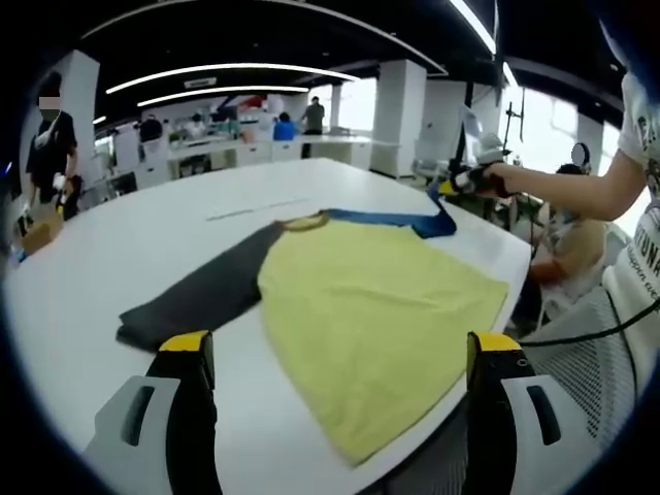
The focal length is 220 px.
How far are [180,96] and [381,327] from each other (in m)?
7.182

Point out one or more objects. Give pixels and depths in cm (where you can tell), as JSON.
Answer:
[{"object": "large white table", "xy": [134, 248]}, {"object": "collar", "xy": [306, 222], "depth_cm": 47.5}, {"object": "yellow T-shirt", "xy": [371, 321], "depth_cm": 25.9}]

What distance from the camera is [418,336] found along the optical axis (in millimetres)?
239

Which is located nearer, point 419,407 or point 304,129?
point 419,407

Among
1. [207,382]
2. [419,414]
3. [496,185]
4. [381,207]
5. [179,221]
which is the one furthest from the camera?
[381,207]

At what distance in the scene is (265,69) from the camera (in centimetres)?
429.2

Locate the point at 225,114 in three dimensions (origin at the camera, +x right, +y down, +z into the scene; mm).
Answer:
(-3123, -3523, 4648)

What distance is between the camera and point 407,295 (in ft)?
0.990

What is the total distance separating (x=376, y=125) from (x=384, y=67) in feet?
4.712

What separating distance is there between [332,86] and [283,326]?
711.9 centimetres

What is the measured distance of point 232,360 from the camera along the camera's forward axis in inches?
7.54

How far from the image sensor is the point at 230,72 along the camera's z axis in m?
3.946

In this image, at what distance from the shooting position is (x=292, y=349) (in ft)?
0.709

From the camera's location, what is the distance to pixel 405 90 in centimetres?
342.7

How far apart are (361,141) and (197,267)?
124.36 inches

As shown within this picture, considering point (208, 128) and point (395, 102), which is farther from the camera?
point (208, 128)

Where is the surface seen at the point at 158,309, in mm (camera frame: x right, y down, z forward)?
(-255, 93, 219)

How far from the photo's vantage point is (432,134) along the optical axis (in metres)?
4.227
